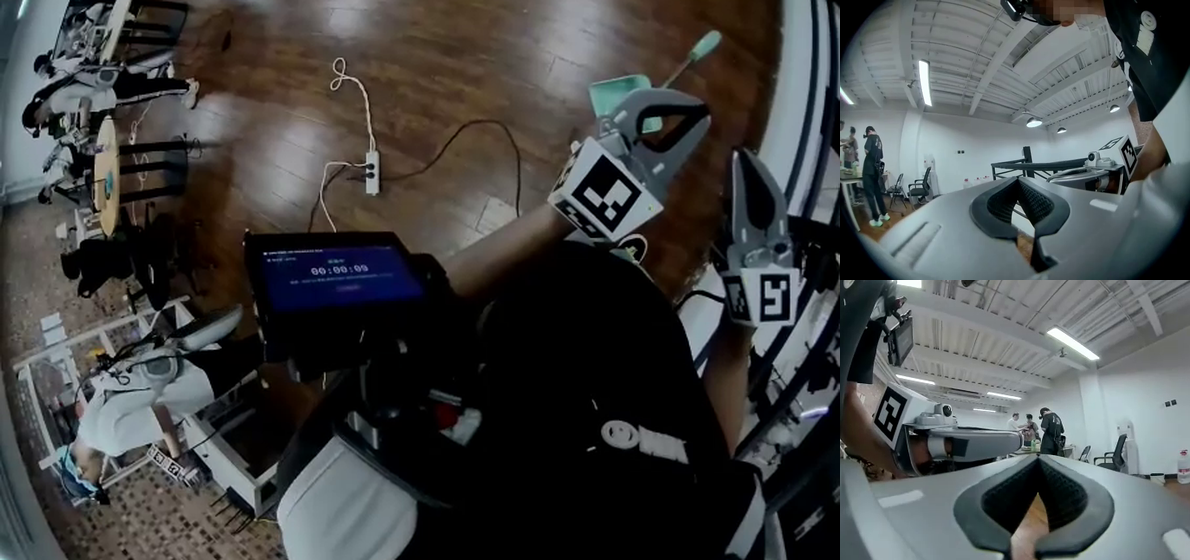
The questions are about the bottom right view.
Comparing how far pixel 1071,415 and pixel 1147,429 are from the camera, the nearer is pixel 1147,429.
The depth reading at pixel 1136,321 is 1.25 meters.
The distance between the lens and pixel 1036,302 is 1.41 meters.
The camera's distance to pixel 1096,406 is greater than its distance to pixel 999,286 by 1.25 meters.
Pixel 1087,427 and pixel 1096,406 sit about 0.49 meters from each other.
